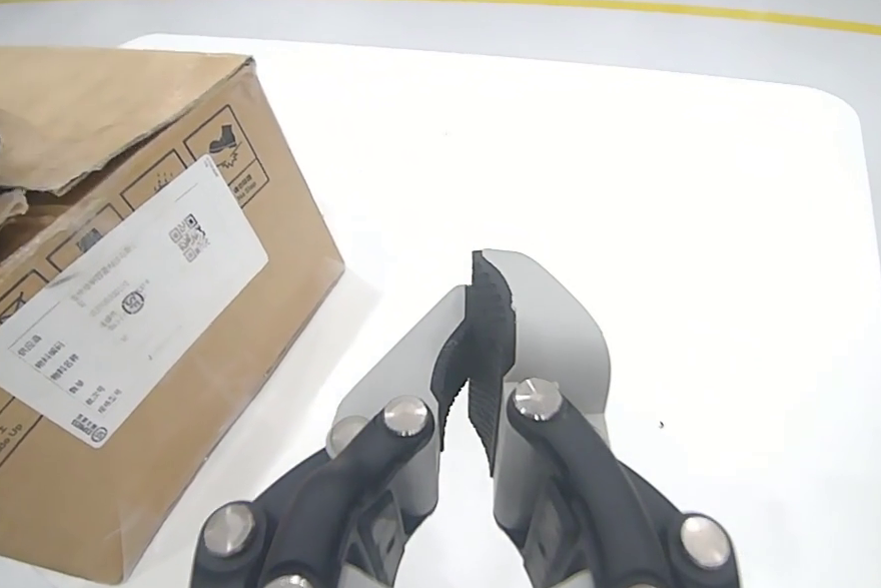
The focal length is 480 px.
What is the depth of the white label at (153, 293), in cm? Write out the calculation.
True span ≈ 12.1 cm
Endpoints: (29, 405), (242, 214)
Apparent span = √((242 - 29)² + (405 - 214)²) = 286 px
Distance = focal length · true span / apparent span = 480 · 12.1 / 286 = 20.3 cm
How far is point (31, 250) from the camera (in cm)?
16.5
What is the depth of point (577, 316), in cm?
10.4
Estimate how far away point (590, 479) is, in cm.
7.3
